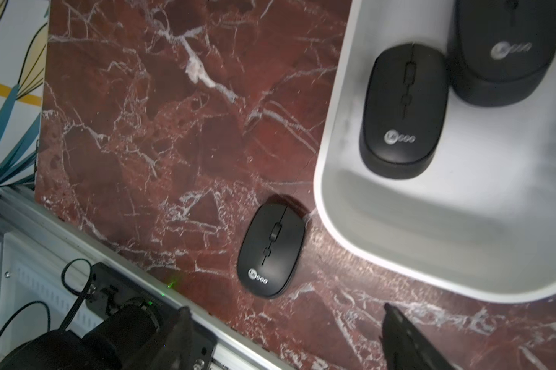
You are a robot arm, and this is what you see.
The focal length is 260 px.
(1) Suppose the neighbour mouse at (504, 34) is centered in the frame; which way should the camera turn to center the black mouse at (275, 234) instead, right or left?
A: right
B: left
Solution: B: left
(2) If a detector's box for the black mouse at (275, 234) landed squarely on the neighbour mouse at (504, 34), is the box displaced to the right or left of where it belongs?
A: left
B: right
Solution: B: right
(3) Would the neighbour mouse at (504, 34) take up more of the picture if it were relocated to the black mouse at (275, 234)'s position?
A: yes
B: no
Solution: B: no
